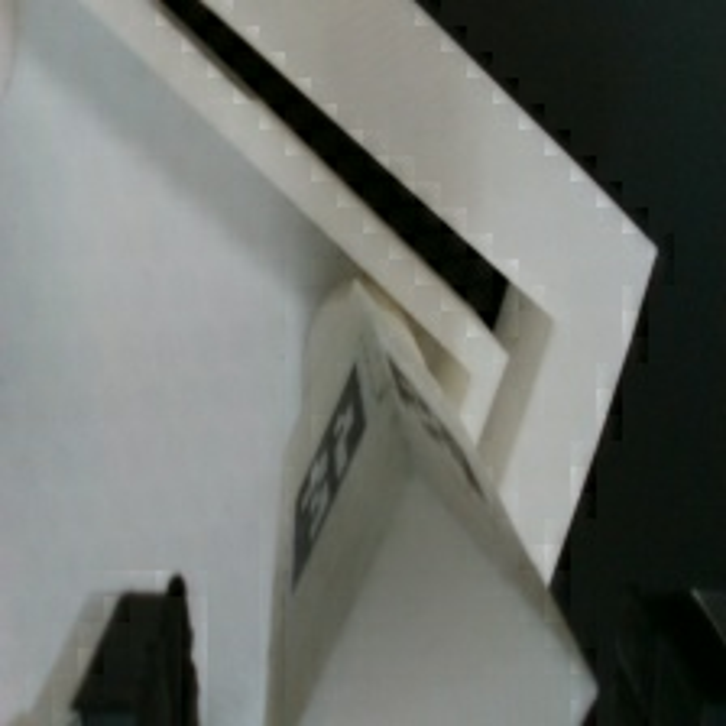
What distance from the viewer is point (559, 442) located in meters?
0.132

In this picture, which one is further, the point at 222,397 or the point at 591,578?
the point at 591,578

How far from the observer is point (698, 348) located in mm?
166

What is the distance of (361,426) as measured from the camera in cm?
8.1

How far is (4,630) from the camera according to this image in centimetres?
14.9

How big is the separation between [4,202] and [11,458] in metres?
0.040

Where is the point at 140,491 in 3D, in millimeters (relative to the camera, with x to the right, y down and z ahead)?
(-65, 22, 147)

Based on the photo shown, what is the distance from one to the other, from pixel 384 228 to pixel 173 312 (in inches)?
2.42

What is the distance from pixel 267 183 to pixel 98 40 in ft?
0.150

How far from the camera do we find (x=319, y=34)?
0.362 feet

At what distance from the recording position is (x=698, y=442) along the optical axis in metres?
0.171

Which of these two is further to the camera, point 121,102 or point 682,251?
point 682,251

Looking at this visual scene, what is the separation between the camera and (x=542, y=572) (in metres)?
0.136

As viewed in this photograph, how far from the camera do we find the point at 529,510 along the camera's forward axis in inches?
5.25

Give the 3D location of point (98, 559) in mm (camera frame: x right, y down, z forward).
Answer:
(-78, 33, 149)

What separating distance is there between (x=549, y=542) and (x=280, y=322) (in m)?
0.080

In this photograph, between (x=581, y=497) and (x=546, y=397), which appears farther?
(x=581, y=497)

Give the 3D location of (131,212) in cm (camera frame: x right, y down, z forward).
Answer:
(-6.3, -2.2, 13.7)

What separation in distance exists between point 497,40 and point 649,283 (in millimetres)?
66

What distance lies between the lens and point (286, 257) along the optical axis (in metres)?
0.143
